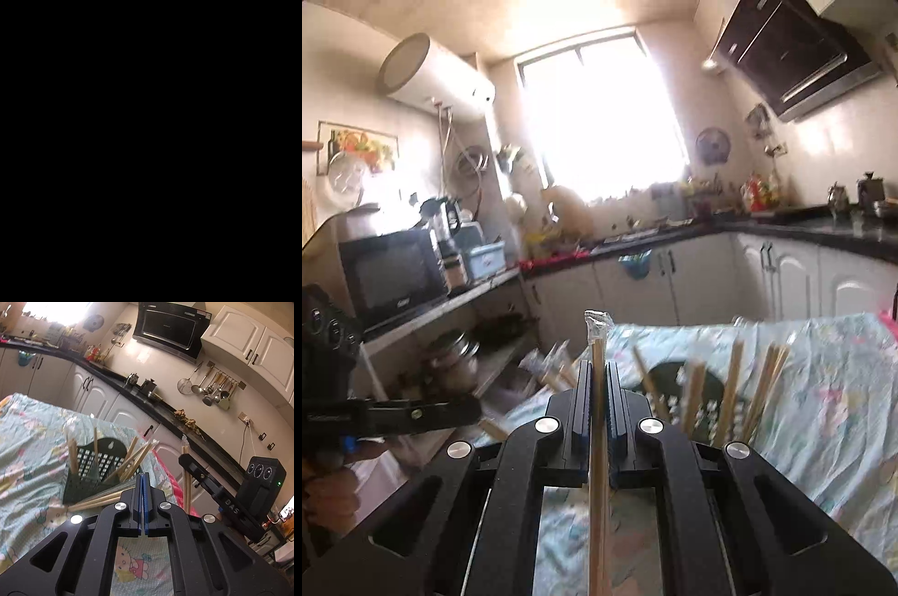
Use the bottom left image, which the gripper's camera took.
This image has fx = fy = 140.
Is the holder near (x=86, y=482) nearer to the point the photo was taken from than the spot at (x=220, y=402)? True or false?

True

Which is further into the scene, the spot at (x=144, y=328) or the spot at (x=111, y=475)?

The spot at (x=144, y=328)

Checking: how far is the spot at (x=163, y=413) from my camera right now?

About 0.941 m

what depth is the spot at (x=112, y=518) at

About 0.069 m

